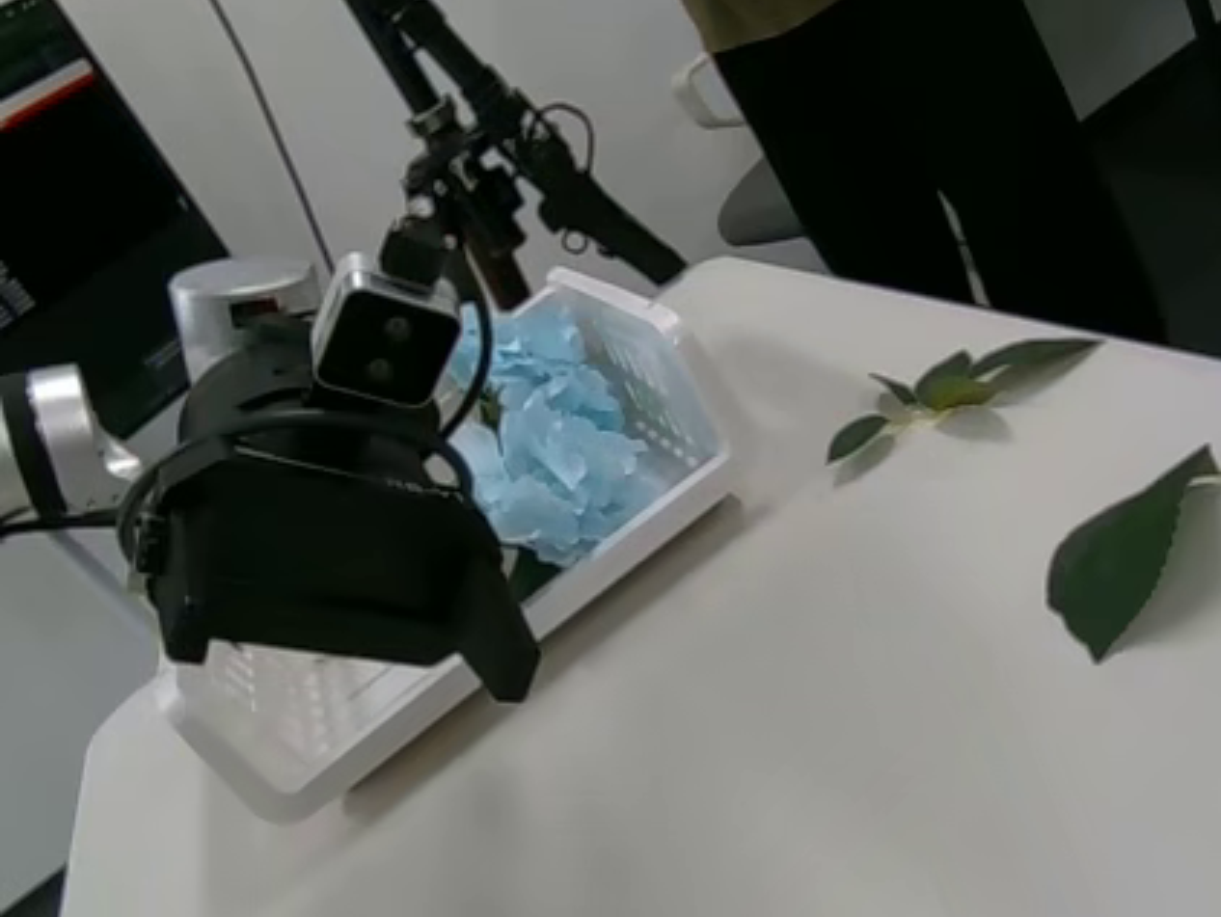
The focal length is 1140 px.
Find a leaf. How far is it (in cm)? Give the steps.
Position in the image: (1100, 579)
Endpoints: (1065, 623), (1208, 448)
Span in the image = sqrt((1208 - 1065)**2 + (623 - 448)**2) = 226 px
Physical span ~ 9.2 cm
Distance from the camera = focal length * physical span / span in the image = 1140 * 9.2 / 226 = 46.4 cm
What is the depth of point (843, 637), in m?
0.549
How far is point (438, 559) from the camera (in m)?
0.389
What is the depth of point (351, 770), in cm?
65.3
